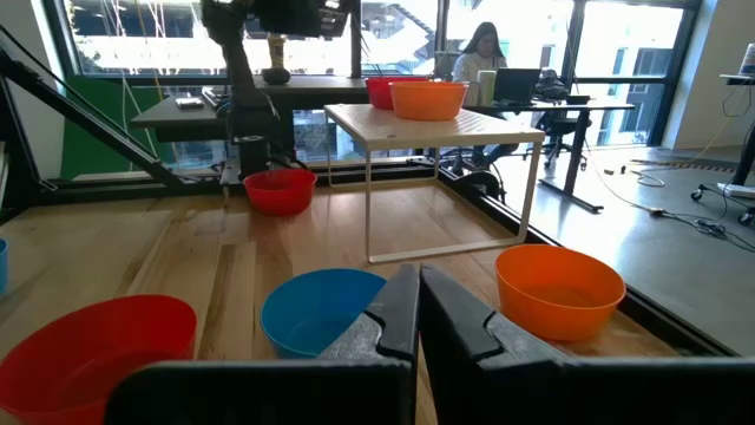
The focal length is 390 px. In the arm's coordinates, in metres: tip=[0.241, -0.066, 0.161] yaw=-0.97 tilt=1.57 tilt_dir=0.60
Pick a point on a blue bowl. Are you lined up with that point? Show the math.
Blue bowl: at (315, 305)
Spot straight below the gripper: below the image
Gap right in the image ≈ -0.078 m
Gap up in the image ≈ 0.224 m
Image right, in the arm's axes = (cos(yaw), sin(yaw)) = (cos(-0.97), sin(-0.97)) = (0.565, -0.825)
Image up, in the arm's axes = (-sin(yaw), cos(yaw)) = (0.825, 0.565)
Move = gap right × image right + gap up × image up = -0.078 × (0.565, -0.825) + 0.224 × (0.825, 0.565) = (0.141, 0.191) m
Target = tip + move = (0.241, -0.066) + (0.141, 0.191) = (0.382, 0.125) m
Length of the move = √(0.141² + 0.191²) = 0.237 m
Lined up (within 0.02 m)? 0.237 ≥ 0.02, so no
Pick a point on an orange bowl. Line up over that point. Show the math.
Orange bowl: at (562, 295)
Spot straight below the gripper: below the image
Gap right in the image ≈ 0.175 m
Gap up in the image ≈ 0.263 m
Image right, in the arm's axes = (cos(yaw), sin(yaw)) = (cos(-0.97), sin(-0.97)) = (0.565, -0.825)
Image up, in the arm's axes = (-sin(yaw), cos(yaw)) = (0.825, 0.565)
Move = gap right × image right + gap up × image up = 0.175 × (0.565, -0.825) + 0.263 × (0.825, 0.565) = (0.316, 0.004) m
Target = tip + move = (0.241, -0.066) + (0.316, 0.004) = (0.557, -0.062) m
Length of the move = √(0.316² + 0.004²) = 0.316 m
Already lined up (within 0.02 m)? 0.316 ≥ 0.02, so no
